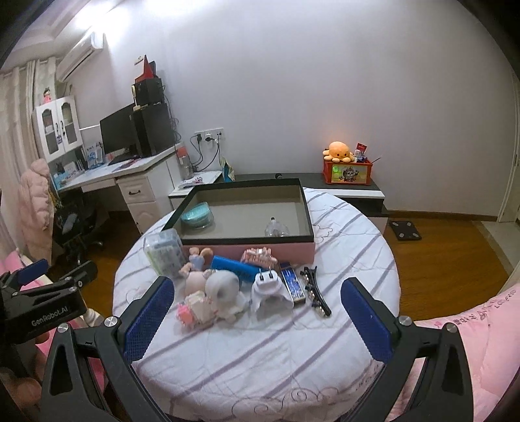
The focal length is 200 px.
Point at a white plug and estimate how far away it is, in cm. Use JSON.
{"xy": [269, 288], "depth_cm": 24.9}
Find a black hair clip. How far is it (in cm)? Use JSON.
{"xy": [315, 293], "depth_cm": 26.4}
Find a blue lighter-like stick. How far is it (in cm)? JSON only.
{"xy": [292, 286], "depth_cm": 28.2}
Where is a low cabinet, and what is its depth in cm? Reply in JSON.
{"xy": [351, 192], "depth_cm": 116.8}
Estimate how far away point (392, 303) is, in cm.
23.4
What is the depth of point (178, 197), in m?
1.33
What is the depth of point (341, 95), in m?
1.11
